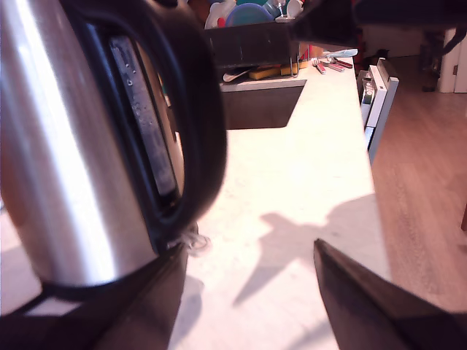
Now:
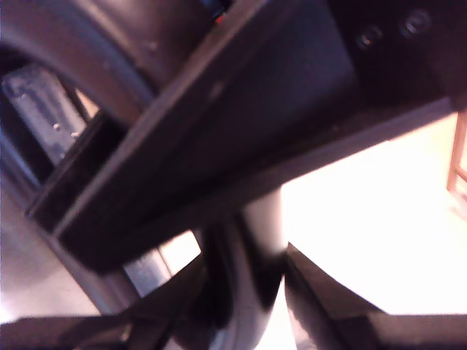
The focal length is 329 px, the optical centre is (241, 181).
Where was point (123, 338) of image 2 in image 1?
on the gripper
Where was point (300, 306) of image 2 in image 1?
on the gripper
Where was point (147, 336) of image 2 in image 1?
on the gripper
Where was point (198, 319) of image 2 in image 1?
on the gripper
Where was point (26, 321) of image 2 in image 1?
on the gripper
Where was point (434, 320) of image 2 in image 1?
on the gripper
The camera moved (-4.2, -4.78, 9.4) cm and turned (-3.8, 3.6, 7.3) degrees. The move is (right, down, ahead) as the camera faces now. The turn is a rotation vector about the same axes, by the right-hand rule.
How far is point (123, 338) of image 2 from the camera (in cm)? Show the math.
In image 1: it moves with the camera, so can't triangulate
Estimated depth ~ 5.4 cm
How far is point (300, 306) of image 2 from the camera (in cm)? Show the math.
In image 1: it moves with the camera, so can't triangulate
Estimated depth ~ 10.1 cm
